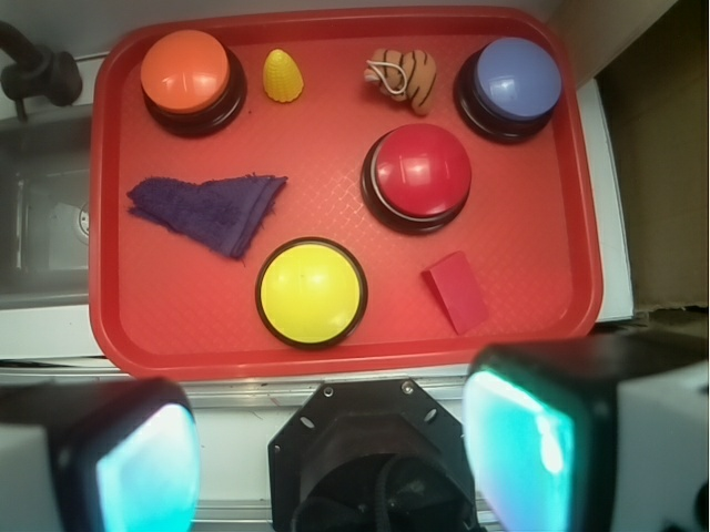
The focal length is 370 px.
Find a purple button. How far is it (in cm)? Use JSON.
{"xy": [514, 81], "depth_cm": 30.0}
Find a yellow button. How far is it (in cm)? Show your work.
Position in the image: (311, 292)
Endpoints: (311, 238), (311, 347)
Span in pixels = 347 − 238 = 109 px
Actual span ≈ 8.3 cm
Depth = focal length × actual span / span in pixels = 370 × 8.3 / 109 = 28.2 cm
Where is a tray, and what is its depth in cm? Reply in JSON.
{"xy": [533, 300], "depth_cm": 31.8}
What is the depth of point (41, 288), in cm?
31.4
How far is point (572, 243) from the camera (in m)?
0.32
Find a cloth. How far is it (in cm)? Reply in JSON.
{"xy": [208, 210], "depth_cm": 31.4}
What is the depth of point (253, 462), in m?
0.30
